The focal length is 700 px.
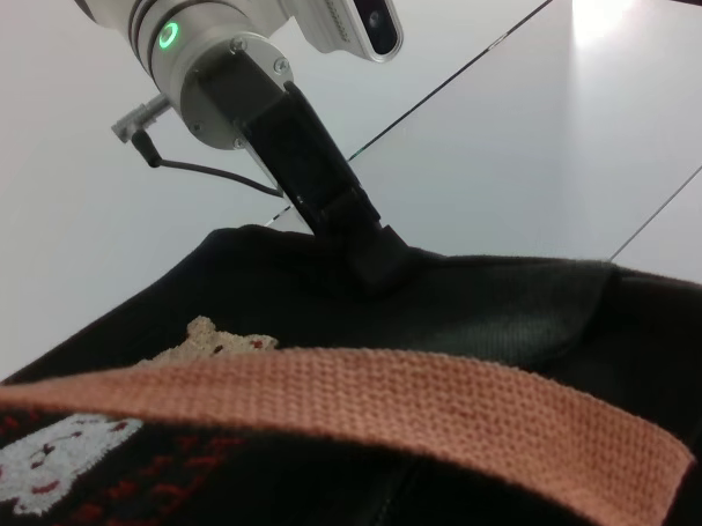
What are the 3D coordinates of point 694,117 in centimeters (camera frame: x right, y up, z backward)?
(38.2, 16.2, -78.5)

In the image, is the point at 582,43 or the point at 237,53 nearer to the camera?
the point at 237,53

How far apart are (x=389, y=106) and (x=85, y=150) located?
1.263 feet

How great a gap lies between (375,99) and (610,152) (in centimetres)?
30.3

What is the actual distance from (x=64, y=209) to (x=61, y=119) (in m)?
0.10

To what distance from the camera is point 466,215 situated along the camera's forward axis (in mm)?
795

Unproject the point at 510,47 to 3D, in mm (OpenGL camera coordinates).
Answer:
(219, 295, -964)

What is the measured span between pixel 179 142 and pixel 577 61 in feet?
1.68

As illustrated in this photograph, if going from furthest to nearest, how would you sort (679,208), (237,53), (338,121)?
(338,121), (679,208), (237,53)

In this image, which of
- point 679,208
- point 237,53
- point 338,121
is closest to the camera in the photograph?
point 237,53

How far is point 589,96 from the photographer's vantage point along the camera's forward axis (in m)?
0.86

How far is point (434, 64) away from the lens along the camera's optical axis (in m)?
0.94

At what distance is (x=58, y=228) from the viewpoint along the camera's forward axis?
2.600 feet

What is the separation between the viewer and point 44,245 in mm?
792

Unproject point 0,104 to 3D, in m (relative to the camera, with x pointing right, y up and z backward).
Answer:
(-0.349, 0.158, -0.706)

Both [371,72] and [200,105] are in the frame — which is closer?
[200,105]

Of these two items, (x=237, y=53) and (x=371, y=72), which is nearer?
(x=237, y=53)

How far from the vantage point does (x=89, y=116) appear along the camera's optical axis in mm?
760

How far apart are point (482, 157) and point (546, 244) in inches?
6.36

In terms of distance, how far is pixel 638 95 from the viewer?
0.84 metres

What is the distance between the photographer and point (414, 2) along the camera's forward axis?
0.90m

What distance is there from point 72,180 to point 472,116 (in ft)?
1.60

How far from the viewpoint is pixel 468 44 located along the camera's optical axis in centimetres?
95.7
